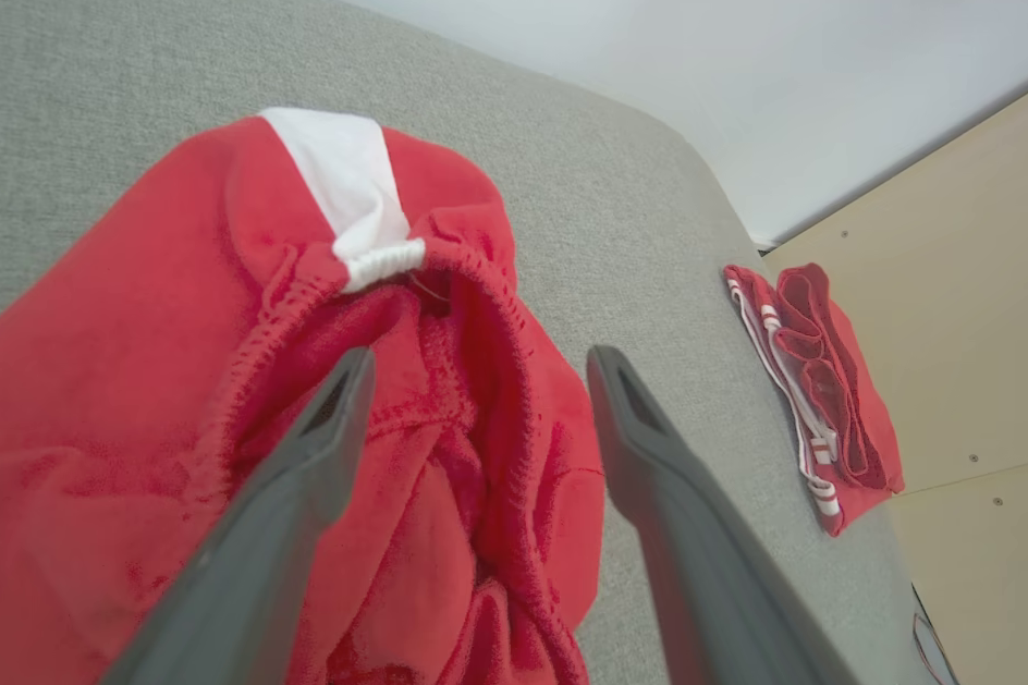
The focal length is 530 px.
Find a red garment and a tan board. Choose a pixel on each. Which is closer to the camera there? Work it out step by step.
Red garment: at (795, 318), depth ≈ 35.8 cm
Tan board: at (993, 258), depth ≈ 91.7 cm
Compare the depths: 35.8 < 91.7
Closer to the camera: red garment
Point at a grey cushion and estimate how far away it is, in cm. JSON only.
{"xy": [7, 62], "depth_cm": 16.6}
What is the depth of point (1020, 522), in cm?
92.8
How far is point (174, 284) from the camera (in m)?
0.128
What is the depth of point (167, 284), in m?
0.128
